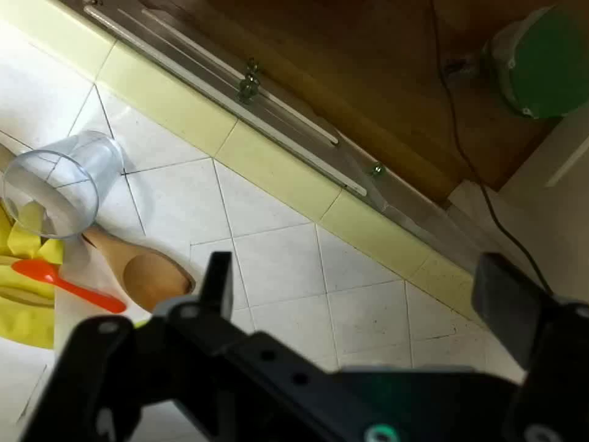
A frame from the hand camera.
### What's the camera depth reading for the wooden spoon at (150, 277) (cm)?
I'd estimate 56.6 cm.

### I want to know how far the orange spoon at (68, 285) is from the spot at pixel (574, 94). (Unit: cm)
130.5 cm

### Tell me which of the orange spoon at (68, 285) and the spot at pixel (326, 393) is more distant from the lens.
The orange spoon at (68, 285) is the farther one.

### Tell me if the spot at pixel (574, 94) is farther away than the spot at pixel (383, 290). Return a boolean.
True

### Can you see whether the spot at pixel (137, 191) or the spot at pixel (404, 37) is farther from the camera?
It's the spot at pixel (404, 37).

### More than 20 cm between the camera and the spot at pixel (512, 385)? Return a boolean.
False

